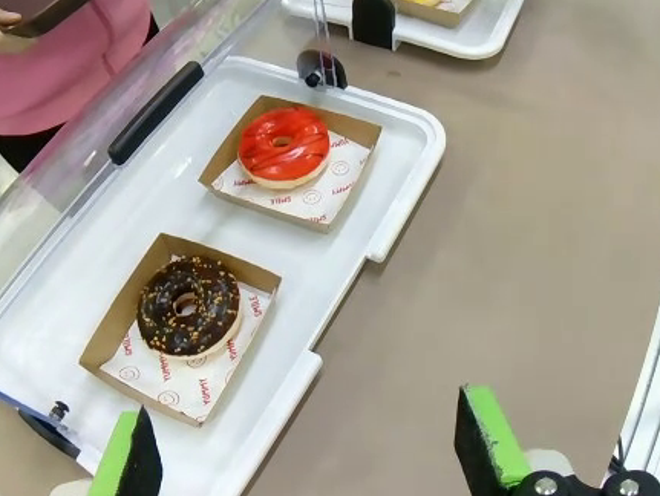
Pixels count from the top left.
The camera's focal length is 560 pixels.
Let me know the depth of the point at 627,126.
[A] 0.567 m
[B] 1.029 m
A
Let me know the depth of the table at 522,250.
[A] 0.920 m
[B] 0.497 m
B
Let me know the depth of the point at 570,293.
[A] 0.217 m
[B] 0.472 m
B
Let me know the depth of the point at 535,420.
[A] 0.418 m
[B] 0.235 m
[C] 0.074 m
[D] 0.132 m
A
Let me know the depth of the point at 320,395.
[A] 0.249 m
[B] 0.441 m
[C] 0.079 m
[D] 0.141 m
B
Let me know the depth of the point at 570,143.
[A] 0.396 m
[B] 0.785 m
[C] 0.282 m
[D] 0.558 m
D
